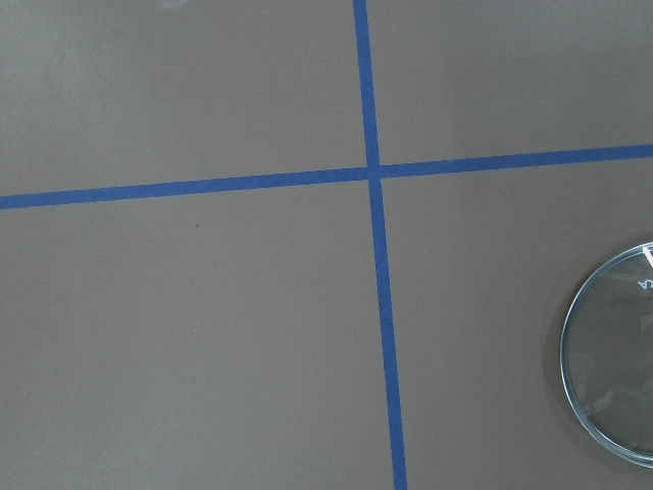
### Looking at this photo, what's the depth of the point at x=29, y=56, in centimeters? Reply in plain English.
From where the picture was taken, the point at x=29, y=56 is about 36.6 centimetres away.

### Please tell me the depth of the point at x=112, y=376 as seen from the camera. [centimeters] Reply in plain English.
From where the picture was taken, the point at x=112, y=376 is about 36.5 centimetres away.

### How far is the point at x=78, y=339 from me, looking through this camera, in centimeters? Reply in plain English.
As far as I can tell, the point at x=78, y=339 is 36.5 centimetres from the camera.

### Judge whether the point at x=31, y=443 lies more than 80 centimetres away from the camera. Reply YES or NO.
NO.

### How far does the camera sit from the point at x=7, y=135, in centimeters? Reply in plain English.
Relative to the camera, the point at x=7, y=135 sits at a depth of 36.6 centimetres.

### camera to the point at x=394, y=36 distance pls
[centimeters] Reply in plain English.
The camera is separated from the point at x=394, y=36 by 36.7 centimetres.

